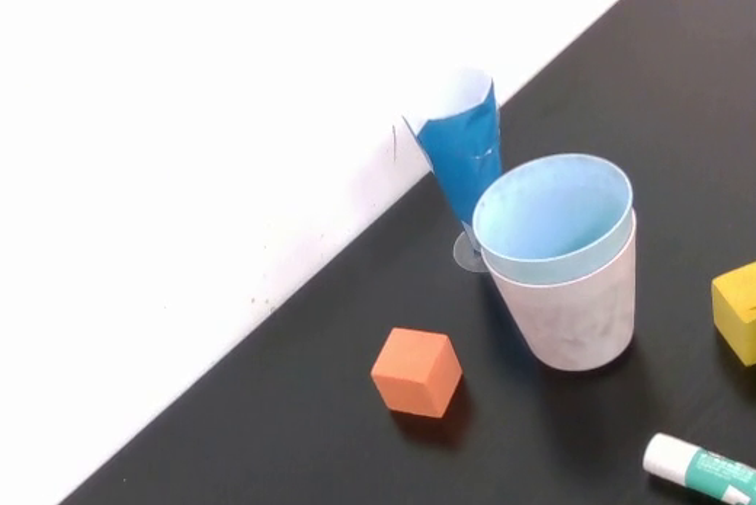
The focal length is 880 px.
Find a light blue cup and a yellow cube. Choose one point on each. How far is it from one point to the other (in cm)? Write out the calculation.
Light blue cup: at (553, 220), depth ≈ 49.0 cm
Yellow cube: at (743, 303), depth ≈ 46.1 cm
Offset across the image ≈ 10.2 cm
Depth offset = 49.0 − 46.1 = 2.9 cm
Distance = √(offset across the image² + depth offset²) = √(10.2² + 2.9²) = 10.6 cm
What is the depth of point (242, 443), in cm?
58.3
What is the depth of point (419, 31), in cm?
64.1
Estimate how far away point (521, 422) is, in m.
0.51
